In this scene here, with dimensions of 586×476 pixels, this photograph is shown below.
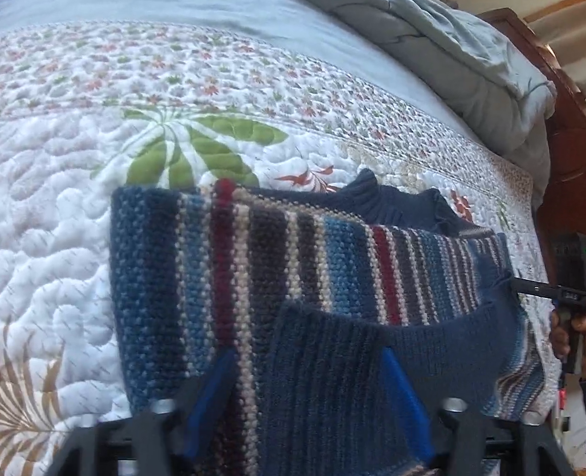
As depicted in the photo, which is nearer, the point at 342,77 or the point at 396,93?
the point at 342,77

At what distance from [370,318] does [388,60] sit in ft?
1.919

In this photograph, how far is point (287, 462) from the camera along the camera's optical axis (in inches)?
3.82

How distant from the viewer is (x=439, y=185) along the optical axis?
1.175ft

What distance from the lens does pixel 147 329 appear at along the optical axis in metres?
0.098

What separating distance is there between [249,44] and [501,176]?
2.393 feet

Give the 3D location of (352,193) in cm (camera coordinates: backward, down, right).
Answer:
(-22.0, -3.6, 4.7)

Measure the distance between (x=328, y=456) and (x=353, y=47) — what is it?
58.6 centimetres

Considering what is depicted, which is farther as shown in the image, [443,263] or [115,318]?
[443,263]

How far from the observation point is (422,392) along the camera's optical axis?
0.075 meters

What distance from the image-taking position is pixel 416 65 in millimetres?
540

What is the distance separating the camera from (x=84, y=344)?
0.096 meters

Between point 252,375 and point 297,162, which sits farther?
point 297,162

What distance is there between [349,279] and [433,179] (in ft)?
0.893

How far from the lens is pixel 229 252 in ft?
0.432

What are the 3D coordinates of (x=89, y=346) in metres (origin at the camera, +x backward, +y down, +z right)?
(-0.097, 0.045, -0.094)

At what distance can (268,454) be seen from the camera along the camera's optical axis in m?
0.097

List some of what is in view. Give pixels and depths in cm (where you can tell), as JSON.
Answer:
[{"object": "quilt", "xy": [33, 249]}, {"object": "striped sweater", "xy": [291, 258], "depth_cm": 14.7}]
